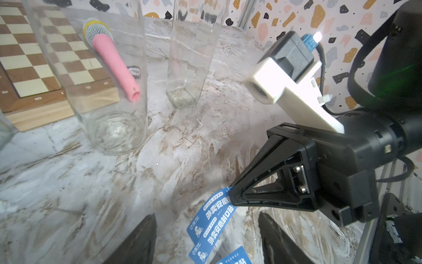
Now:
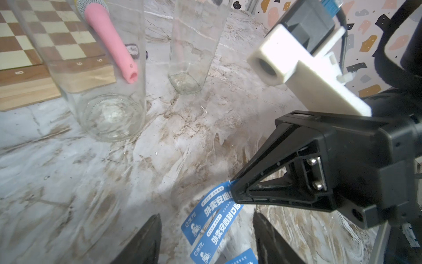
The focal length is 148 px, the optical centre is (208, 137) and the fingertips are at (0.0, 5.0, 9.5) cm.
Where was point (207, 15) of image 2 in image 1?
[201, 33]
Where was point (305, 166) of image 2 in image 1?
[291, 172]
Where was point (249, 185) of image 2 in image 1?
[244, 190]
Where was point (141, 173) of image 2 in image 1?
[144, 182]
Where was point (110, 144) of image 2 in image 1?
[115, 157]
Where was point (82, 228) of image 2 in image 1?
[93, 232]
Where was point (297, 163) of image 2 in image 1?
[285, 170]
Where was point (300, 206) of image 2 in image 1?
[288, 207]
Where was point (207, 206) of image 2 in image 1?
[208, 210]
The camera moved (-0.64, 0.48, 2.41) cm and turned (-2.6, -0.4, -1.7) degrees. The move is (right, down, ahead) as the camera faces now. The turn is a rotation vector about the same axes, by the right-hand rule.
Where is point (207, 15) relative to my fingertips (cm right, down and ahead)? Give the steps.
Same point in image 1: (201, 33)
Lens distortion: small
With the camera's turn undone = (201, 33) rotated by (2.6, 0.4, 1.7) degrees = (205, 23)
Shift in y = 23 - 15 = 8 px, too small to triangulate
Depth ≈ 17.8 cm
Right of the camera ≈ -0.1 cm
Down from the camera ≈ -13.8 cm
Offset = (right, down, depth) - fingertips = (-0.1, -13.8, 17.8) - (0.0, 5.0, 9.5) = (-0.1, -18.8, 8.3) cm
Between the fingers? no
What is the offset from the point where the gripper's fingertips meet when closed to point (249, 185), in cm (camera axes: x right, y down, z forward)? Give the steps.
Same point in image 1: (244, 190)
Lens distortion: small, but non-square pixels can throw off triangulation
Depth ≈ 12.5 cm
Right of the camera ≈ 3.4 cm
Down from the camera ≈ 3.8 cm
Offset = (right, down, depth) - fingertips = (3.4, 3.8, 12.5) - (0.0, 5.0, 9.5) = (3.4, -1.2, 3.0) cm
Between the fingers? no
